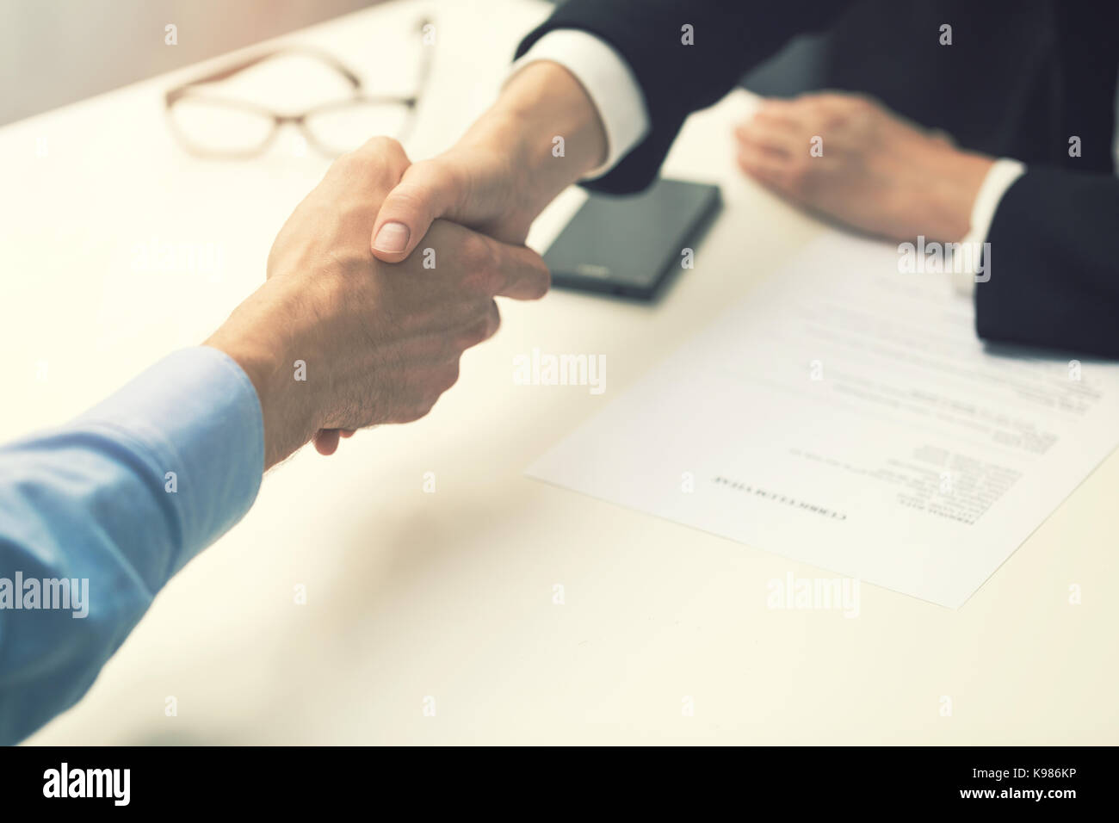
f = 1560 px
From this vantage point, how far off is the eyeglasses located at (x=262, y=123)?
~84.9 centimeters
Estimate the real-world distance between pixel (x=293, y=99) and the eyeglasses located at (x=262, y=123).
~3.6 centimeters
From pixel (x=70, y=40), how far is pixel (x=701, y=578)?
~29.7 centimeters
